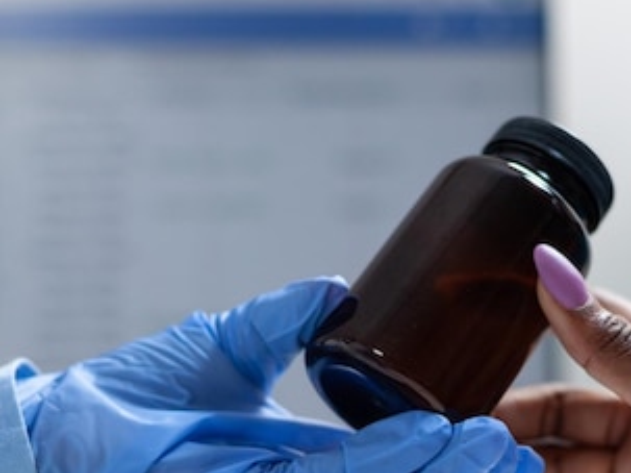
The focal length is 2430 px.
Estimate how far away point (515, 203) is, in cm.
75.5
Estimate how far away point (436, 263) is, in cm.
75.3
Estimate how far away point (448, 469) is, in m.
0.752
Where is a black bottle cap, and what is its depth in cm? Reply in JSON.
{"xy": [559, 163], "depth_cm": 76.5}
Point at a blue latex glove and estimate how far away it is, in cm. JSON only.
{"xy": [253, 455], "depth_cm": 78.8}
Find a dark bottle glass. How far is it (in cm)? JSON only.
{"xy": [461, 280], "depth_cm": 75.0}
